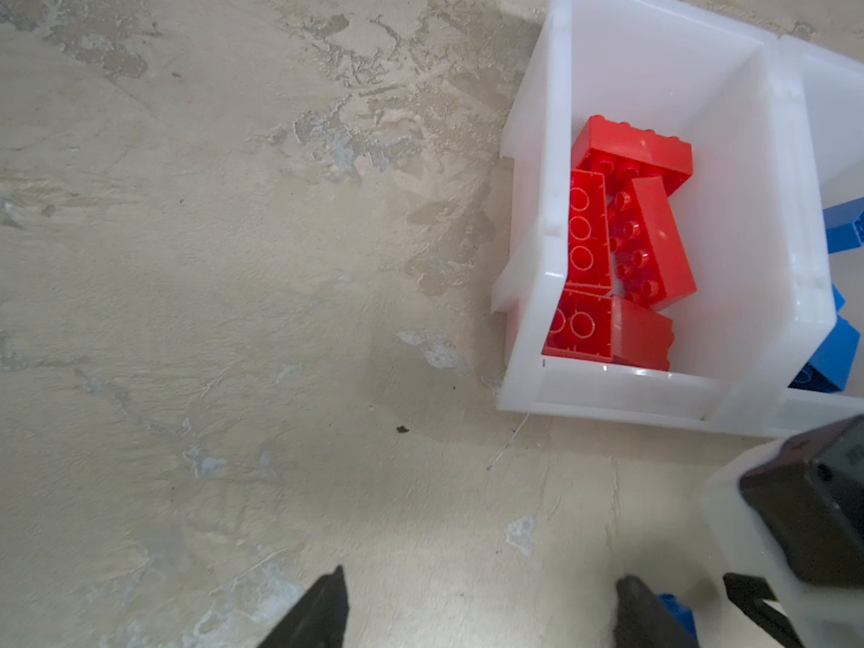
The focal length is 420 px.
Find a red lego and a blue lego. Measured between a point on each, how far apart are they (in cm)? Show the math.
Red lego: pixel (655, 274), depth ≈ 22.1 cm
Blue lego: pixel (850, 220), depth ≈ 24.9 cm
Offset across the image ≈ 13.3 cm
Depth offset = 24.9 - 22.1 = 2.8 cm
Distance = sqrt(offset across the image^2 + depth offset^2) = sqrt(13.3^2 + 2.8^2) = 13.6 cm
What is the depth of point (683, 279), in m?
0.220
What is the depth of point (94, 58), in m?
0.207
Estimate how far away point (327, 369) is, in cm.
20.1
